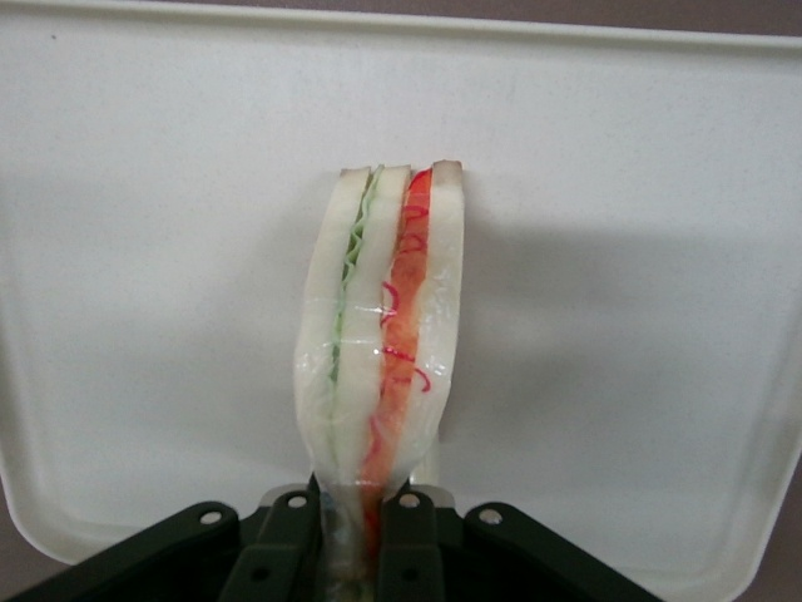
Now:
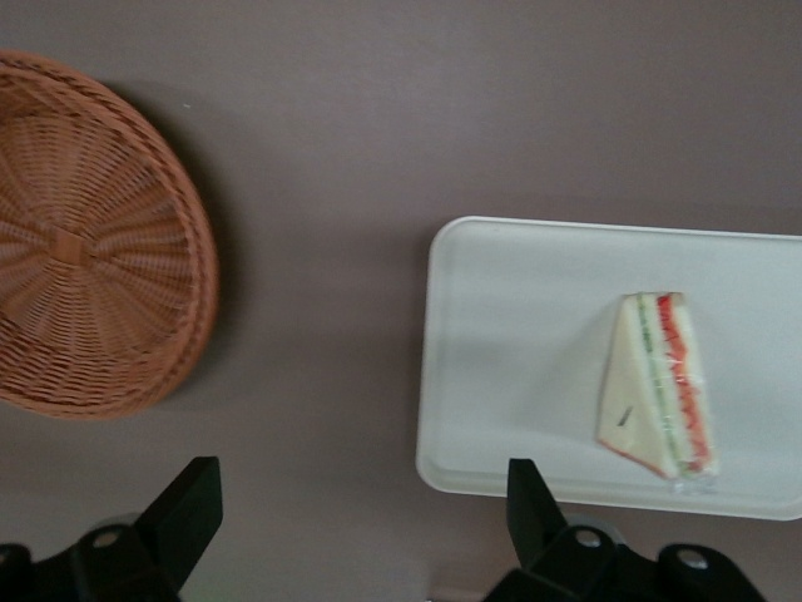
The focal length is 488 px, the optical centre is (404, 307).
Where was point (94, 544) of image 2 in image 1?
on the gripper
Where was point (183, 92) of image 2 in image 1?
out of view
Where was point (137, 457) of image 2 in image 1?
out of view
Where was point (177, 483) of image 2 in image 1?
on the gripper
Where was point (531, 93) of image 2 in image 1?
out of view
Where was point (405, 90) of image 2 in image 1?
out of view
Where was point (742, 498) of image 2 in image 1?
hidden
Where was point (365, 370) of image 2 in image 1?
out of view
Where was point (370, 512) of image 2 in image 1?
out of view
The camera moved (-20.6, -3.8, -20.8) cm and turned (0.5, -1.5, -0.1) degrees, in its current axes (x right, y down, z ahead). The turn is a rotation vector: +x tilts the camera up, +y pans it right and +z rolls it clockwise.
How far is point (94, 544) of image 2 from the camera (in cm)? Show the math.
Same point in image 1: it moves with the camera, so can't triangulate
Depth by eye ≈ 10.0 cm
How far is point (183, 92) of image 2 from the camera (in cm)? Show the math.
Same point in image 1: out of view, so can't triangulate
Depth by eye ≈ 38.7 cm
